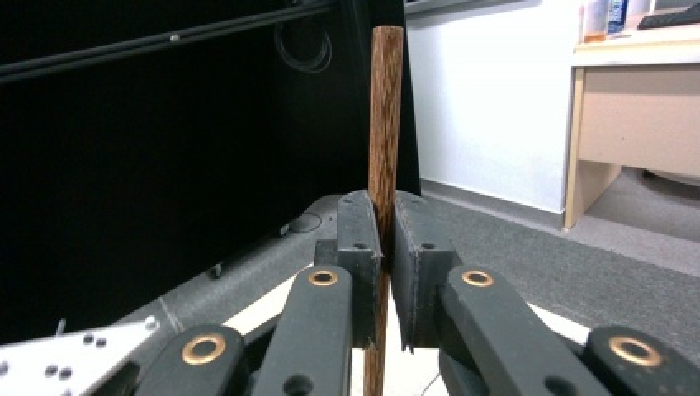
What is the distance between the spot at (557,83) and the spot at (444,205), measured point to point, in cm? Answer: 75.7 centimetres
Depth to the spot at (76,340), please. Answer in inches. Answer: 7.5 inches
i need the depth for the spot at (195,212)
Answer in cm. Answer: 148.0 centimetres
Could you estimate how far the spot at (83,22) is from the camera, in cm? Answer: 105.2 centimetres
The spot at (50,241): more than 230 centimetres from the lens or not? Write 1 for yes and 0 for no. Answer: 0
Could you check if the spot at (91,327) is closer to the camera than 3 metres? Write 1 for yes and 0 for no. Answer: 1
